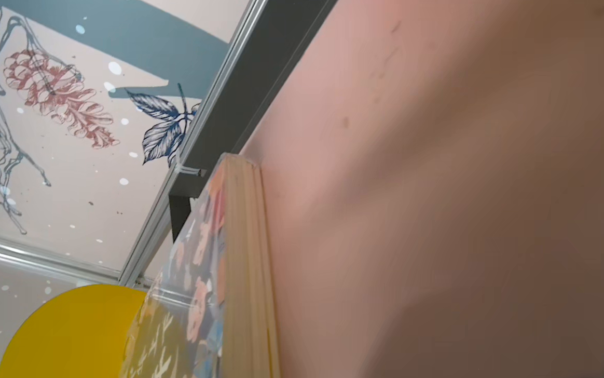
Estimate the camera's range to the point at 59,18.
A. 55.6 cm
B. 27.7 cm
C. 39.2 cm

C.

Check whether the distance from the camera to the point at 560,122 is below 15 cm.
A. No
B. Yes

B.

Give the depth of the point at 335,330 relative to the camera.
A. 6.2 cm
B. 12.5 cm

B.

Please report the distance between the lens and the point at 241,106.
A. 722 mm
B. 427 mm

B.

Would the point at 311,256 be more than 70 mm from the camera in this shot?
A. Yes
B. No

A.

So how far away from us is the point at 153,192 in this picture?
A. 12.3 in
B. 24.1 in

B.

